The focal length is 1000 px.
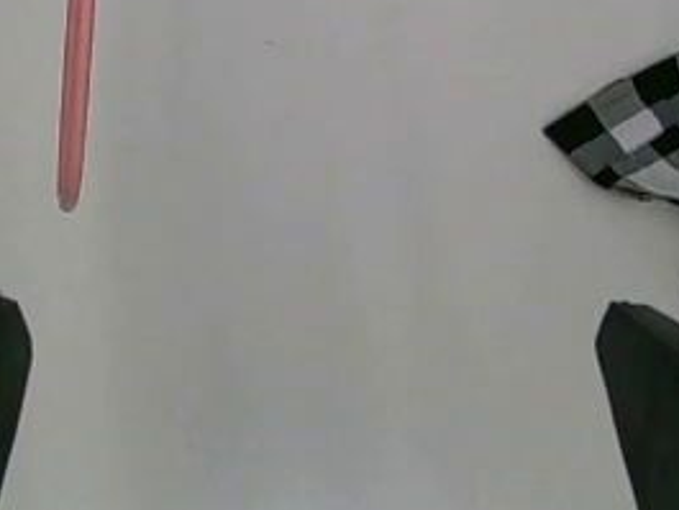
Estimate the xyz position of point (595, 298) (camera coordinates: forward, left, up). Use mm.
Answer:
(584, -148, -25)

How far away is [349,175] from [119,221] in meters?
0.131

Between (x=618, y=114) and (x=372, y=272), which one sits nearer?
(x=372, y=272)

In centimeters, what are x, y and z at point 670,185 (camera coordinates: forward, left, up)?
(59.0, -19.5, 4.1)

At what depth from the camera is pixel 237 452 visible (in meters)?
0.505

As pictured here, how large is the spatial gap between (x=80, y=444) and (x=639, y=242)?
341 millimetres

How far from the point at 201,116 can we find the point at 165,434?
173 mm

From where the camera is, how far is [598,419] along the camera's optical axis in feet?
1.849

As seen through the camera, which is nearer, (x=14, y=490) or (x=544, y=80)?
(x=14, y=490)

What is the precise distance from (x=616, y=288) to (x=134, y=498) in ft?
0.974

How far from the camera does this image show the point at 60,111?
1.716 ft

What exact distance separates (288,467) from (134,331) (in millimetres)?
103

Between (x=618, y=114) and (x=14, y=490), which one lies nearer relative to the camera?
(x=14, y=490)

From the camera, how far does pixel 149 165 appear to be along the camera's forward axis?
1.749 feet

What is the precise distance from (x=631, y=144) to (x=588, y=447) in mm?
181

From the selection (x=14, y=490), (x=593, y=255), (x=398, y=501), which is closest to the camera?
(x=14, y=490)

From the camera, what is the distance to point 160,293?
1.694ft

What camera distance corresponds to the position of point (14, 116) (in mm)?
521

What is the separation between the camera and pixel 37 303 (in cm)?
49.8

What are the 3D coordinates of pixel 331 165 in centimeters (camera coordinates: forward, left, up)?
(56.2, 0.4, 5.1)

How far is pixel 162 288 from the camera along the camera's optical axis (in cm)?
51.8

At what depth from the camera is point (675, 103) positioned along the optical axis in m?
0.612

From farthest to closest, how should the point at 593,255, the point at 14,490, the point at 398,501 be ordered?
the point at 593,255
the point at 398,501
the point at 14,490
